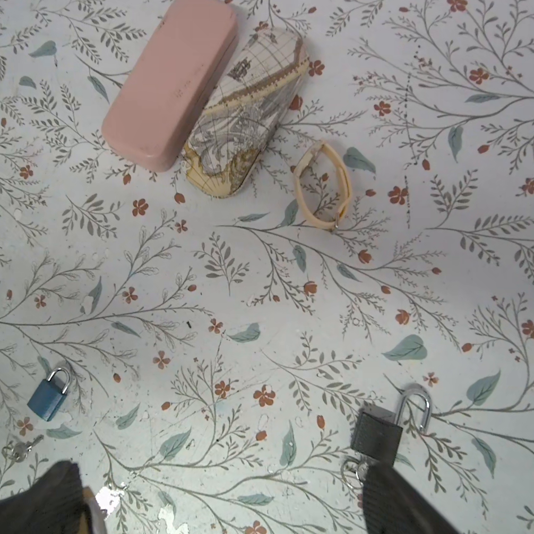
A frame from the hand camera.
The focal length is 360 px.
[request] How broad is the patterned case @ 256,88?
[reply] 6.2 cm
[request] Compute the real length of the patterned case @ 256,88.
[reply] 16.0 cm
[request] In this picture, how far from the camera is the small blue padlock?
[reply] 30.8 cm
